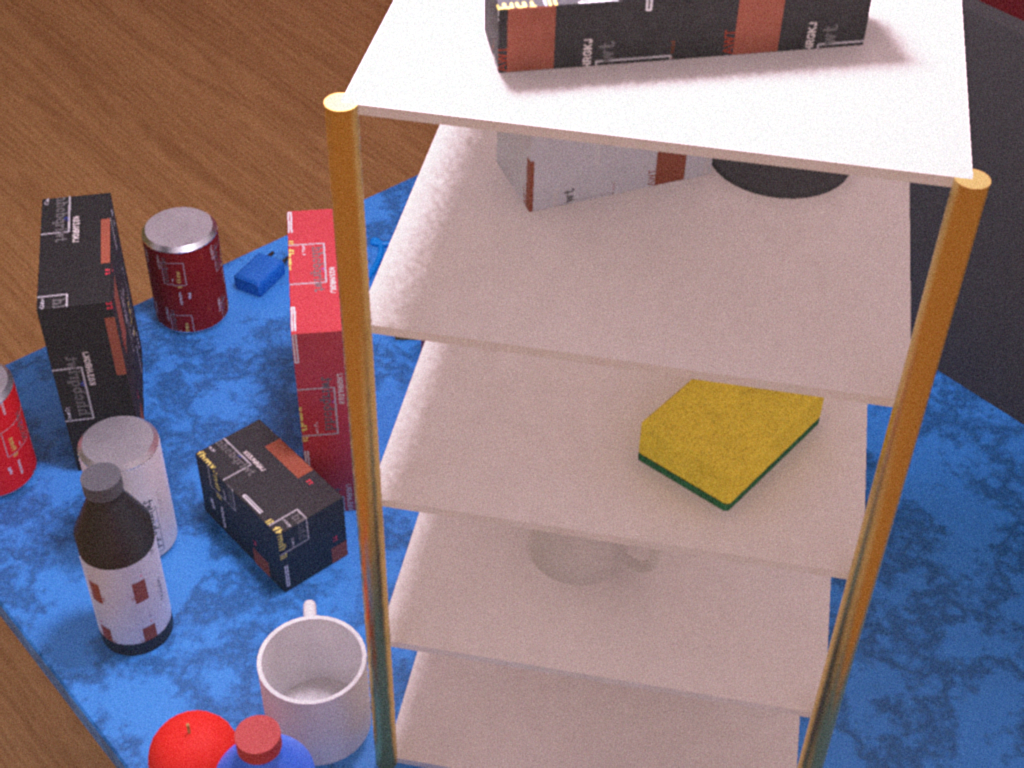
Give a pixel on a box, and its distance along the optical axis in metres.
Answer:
(88, 313), 1.242 metres

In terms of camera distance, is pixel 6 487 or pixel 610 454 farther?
pixel 6 487

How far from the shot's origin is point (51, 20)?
137.48 inches

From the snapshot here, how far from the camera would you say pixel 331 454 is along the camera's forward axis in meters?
1.278

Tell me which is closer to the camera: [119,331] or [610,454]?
[610,454]

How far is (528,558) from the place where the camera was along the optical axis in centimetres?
109.4

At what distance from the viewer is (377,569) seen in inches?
38.37

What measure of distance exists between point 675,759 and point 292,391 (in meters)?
0.538

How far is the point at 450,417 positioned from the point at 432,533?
0.148 meters

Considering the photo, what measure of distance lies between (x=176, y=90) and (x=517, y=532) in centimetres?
241.1

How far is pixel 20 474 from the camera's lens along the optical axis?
1.331 metres

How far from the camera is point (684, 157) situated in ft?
3.078

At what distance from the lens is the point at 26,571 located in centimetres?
127.1

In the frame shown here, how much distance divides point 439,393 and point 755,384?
270 millimetres

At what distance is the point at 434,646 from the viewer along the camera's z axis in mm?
1033

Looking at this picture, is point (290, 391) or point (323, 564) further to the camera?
point (290, 391)

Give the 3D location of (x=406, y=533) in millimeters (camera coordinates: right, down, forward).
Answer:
(-94, 133, 1311)

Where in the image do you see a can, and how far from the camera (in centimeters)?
(185,269), 144.6 centimeters

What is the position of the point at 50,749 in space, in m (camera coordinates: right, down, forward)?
(-0.632, 0.501, 2.023)
